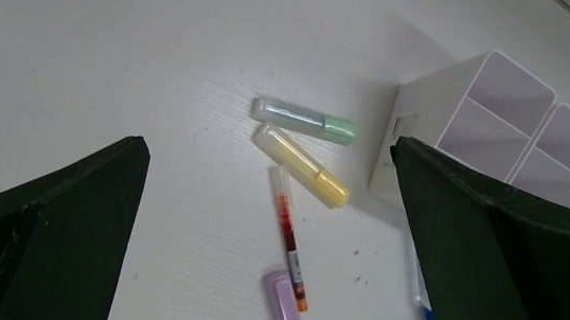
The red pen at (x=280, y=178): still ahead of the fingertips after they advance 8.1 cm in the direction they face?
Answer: yes
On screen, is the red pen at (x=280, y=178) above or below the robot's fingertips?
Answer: below
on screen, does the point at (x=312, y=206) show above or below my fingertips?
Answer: below
